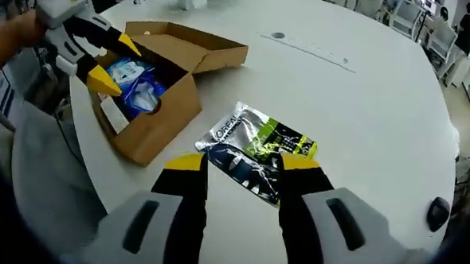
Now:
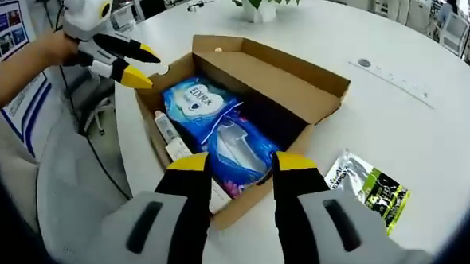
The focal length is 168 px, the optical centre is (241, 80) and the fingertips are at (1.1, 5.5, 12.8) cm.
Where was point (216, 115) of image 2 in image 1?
[135, 79]
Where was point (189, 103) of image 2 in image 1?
[121, 75]
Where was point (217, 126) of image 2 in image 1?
[136, 86]
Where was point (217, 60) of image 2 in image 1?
[143, 40]
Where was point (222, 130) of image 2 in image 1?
[141, 90]
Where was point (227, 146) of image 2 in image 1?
[140, 99]
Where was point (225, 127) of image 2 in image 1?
[141, 86]
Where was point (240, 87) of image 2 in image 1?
[153, 55]
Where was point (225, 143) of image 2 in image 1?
[142, 99]
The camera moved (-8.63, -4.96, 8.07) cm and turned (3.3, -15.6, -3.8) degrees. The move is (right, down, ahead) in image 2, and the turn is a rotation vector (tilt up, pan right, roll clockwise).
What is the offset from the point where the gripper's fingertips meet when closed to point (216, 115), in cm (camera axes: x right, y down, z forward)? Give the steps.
Same point in image 1: (135, 79)
Lens distortion: large, but it has little effect on this depth
With the camera's turn undone = (135, 79) rotated by (-3.3, 15.6, 3.8) degrees = (191, 83)
Parallax in y = 83 - 115 = -32 px
Pixels from centre = 83 - 80 = 3 px
Depth = (focal length × move down - pixels from centre × move ahead) / parallax = (168 × (-4.96) - 3 × 8.07) / (-32) = (-833.28 - 24.21) / (-32) = -857.49 / (-32) = 26.8 cm
Right of the camera ≈ -4.2 cm
Down from the camera ≈ 5.8 cm
From the fingertips = (right, down, depth) - fingertips = (-4.2, 5.8, 26.8) - (1.1, 5.5, 12.8) = (-5.3, 0.3, 14.0) cm
Would closing now pinch that exact spot? no
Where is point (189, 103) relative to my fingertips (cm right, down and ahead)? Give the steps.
Same point in image 1: (121, 75)
Lens distortion: too large to triangulate
Depth by eye ≈ 30.0 cm
Right of the camera ≈ -9.6 cm
Down from the camera ≈ 4.3 cm
From the fingertips = (right, down, depth) - fingertips = (-9.6, 4.3, 30.0) - (1.1, 5.5, 12.8) = (-10.7, -1.2, 17.2) cm
Would closing now pinch that exact spot? no
